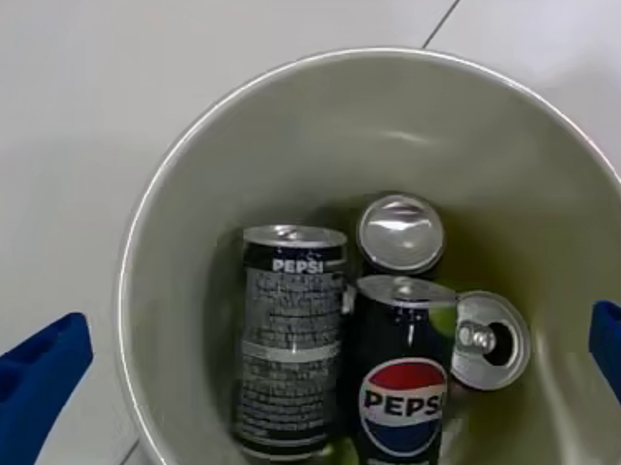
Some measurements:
the can near (401, 232) width across:
48 mm.
the can near (401, 232) depth estimate:
361 mm.
